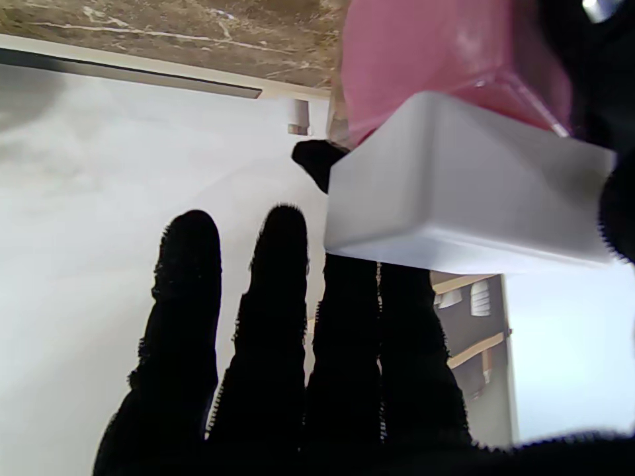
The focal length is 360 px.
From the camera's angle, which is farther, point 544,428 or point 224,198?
point 544,428

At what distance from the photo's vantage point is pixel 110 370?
533mm

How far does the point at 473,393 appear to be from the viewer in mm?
989

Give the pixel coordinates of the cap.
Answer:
(463, 191)

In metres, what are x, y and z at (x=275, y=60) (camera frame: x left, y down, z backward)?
(0.058, -0.247, -0.505)

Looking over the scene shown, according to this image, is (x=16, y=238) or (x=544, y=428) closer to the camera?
(x=16, y=238)

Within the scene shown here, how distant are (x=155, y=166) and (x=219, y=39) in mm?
229

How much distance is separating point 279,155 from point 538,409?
1.097 meters

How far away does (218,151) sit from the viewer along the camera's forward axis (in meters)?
0.631

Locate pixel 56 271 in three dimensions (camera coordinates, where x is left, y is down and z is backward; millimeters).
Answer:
(352, 45, -507)

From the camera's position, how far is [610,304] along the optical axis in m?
0.981

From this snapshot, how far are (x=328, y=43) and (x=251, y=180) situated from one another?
28.0cm

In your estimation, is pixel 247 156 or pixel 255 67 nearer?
pixel 255 67

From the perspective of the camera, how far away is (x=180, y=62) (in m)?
0.498

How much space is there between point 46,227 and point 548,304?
1216 mm

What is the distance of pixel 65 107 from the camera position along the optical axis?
51.1 cm

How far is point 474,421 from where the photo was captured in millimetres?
987

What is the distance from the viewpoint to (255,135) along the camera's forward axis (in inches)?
26.36
